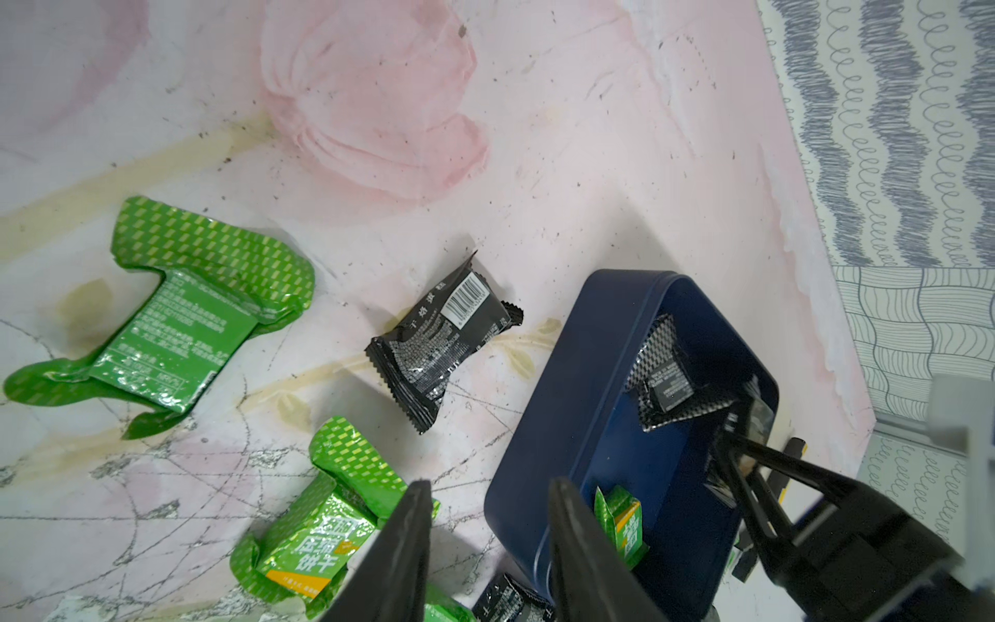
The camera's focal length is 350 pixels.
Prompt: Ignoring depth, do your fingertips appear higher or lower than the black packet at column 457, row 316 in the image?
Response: Lower.

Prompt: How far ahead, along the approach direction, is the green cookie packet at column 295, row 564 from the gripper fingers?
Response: Approx. 0.026 m.

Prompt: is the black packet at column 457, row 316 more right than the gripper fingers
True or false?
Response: False

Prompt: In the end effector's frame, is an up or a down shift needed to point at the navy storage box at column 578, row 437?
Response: Down.

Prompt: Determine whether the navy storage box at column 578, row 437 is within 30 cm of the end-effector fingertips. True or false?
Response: True

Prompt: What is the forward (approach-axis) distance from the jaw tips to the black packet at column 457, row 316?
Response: Roughly 0.089 m.

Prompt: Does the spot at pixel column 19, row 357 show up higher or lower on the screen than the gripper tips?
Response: Higher.

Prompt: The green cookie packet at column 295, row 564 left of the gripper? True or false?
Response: True

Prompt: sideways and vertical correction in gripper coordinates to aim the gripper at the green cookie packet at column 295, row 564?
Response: 0.086 m left, 0.077 m down.

